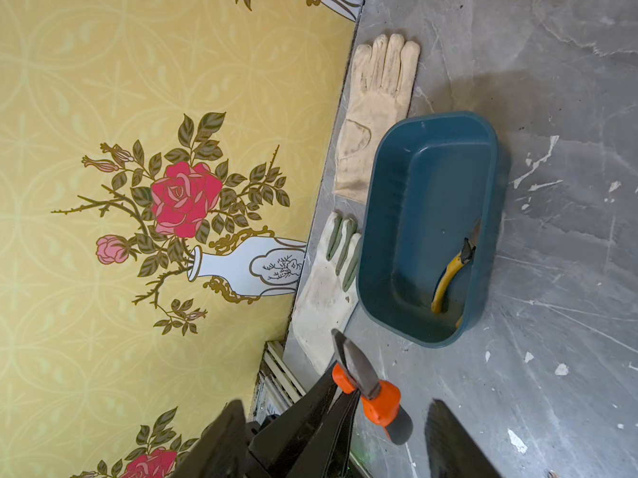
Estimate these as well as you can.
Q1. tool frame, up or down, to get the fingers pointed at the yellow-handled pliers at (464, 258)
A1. down

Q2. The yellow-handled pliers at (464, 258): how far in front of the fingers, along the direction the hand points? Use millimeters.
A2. 265 mm

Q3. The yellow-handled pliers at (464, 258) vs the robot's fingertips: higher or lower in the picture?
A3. higher

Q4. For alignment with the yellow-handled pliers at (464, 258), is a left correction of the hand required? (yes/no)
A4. no

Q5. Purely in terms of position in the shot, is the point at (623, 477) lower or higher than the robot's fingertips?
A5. lower

